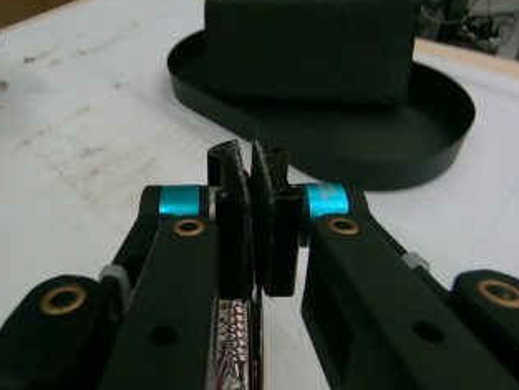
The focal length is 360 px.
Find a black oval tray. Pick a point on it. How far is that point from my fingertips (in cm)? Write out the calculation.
Where the fingertips would meet: pixel (243, 211), depth ≈ 11.2 cm
Black oval tray: pixel (377, 148), depth ≈ 29.3 cm
Forward = object depth - fingertip depth = 29.3 - 11.2 = 18.1 cm
Right of the fingertips ≈ 12.3 cm
Down from the fingertips ≈ -4.1 cm
Distance = sqrt(forward^2 + right^2 + down^2) = sqrt(18.1^2 + 12.3^2 + (-4.1)^2) = 22.3 cm
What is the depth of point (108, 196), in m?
0.29
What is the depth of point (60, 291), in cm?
6.0
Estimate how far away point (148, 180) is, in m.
0.30
